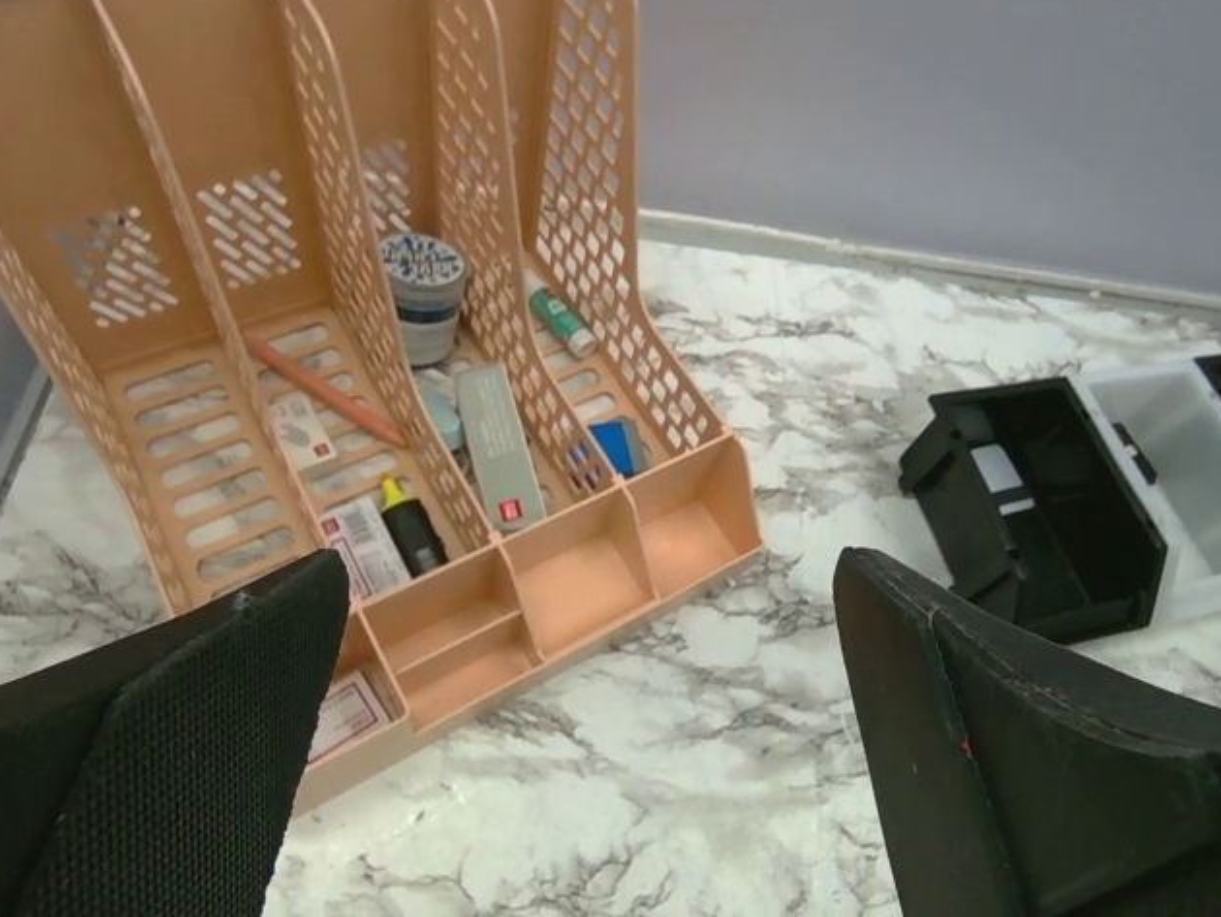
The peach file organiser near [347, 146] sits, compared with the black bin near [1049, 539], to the left in the photo.
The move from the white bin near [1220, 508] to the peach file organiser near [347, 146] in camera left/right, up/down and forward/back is 58 centimeters left, 19 centimeters up and 23 centimeters back.
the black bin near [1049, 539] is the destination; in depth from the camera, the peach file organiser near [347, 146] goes farther
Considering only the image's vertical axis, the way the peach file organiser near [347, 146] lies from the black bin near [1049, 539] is up.
